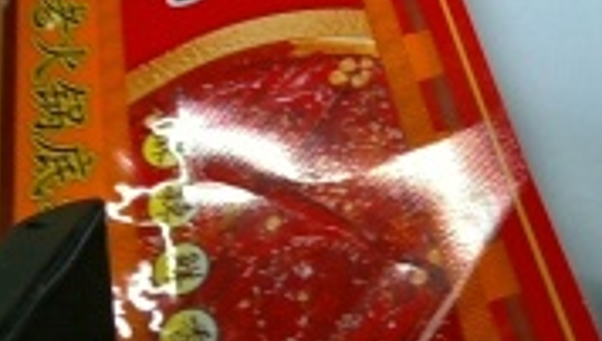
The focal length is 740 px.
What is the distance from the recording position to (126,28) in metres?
0.14

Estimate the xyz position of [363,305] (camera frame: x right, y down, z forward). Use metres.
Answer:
(0.009, 0.020, 0.108)

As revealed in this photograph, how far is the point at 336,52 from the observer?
129 mm

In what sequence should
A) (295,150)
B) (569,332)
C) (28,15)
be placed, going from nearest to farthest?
(569,332) → (295,150) → (28,15)

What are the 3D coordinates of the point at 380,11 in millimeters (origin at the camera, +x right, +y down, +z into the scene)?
(14, -28, 132)

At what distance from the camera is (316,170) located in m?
0.12

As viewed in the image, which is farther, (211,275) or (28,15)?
(28,15)

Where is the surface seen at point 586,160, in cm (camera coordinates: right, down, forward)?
(4.7, -0.2, 12.0)

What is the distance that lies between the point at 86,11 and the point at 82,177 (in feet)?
0.12

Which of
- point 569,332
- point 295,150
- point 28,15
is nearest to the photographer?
point 569,332

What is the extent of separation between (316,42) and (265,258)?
41 mm

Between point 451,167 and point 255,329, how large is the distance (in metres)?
0.04

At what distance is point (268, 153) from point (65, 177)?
0.04m

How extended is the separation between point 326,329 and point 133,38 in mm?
67

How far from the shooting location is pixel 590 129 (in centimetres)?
12.3

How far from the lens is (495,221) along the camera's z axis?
11.1 centimetres

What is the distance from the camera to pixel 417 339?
10.5cm

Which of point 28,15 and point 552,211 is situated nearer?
point 552,211

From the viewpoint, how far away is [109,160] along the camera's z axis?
4.97 inches

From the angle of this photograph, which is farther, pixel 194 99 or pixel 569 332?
pixel 194 99

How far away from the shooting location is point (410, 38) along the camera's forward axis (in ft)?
0.42

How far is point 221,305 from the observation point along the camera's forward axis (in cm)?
11.1
